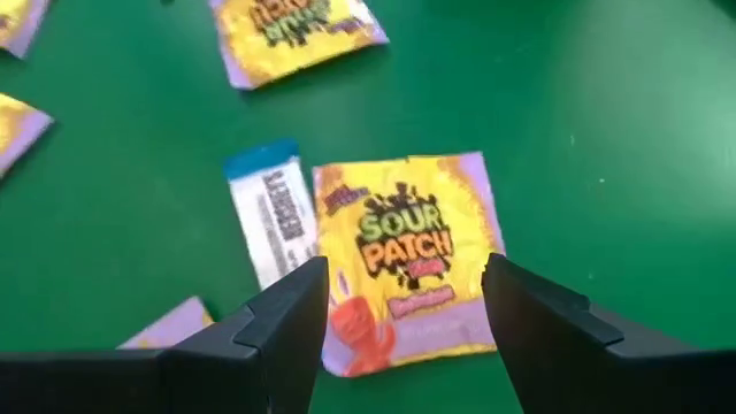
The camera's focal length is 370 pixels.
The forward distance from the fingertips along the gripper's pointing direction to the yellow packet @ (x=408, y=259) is 3cm.
